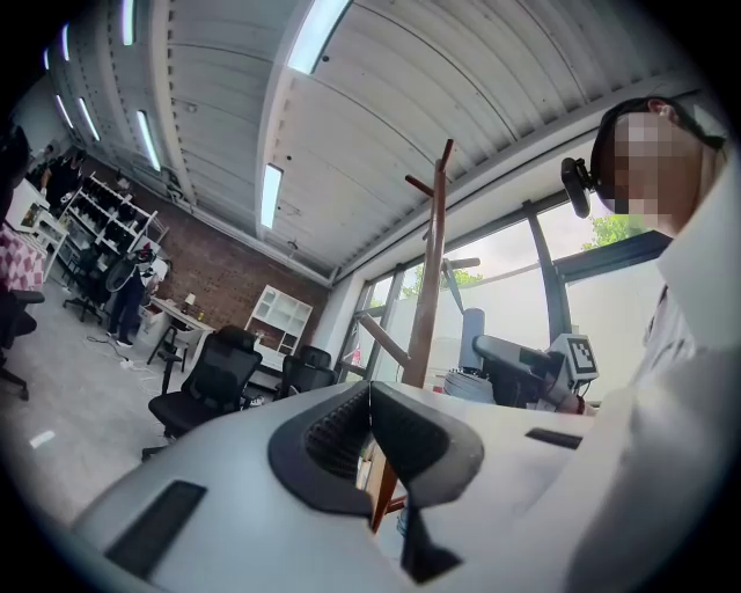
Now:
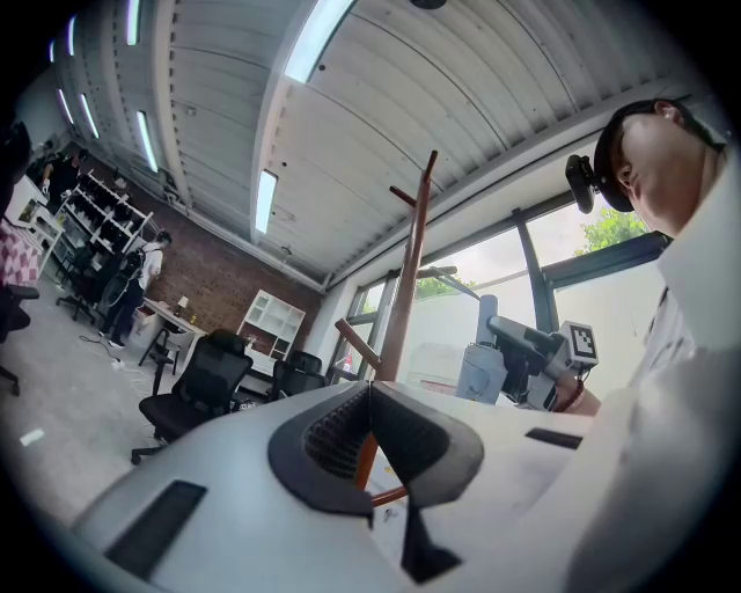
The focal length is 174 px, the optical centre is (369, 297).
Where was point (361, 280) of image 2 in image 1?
[368, 274]
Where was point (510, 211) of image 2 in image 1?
[520, 203]
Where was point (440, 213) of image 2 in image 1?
[449, 205]
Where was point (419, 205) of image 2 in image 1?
[437, 195]
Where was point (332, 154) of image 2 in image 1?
[338, 147]
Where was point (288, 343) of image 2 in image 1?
[296, 338]
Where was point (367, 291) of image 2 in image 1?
[374, 285]
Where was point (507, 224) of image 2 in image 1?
[518, 216]
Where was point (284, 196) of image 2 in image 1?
[289, 190]
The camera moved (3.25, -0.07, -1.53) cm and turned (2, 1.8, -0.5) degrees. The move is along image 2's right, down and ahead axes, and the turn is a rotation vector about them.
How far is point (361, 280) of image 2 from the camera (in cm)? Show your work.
In image 1: (368, 274)
Lens distortion: small
With the camera's turn undone = (368, 274) rotated by (-2, -1.8, 0.5) degrees = (363, 280)
Parallax in x = 363 − 361 = 2 px, too small to triangulate
Estimated depth ≈ 305.8 cm
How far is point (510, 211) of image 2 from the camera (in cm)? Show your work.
In image 1: (520, 203)
Lens distortion: too large to triangulate
Estimated depth ≈ 119.3 cm
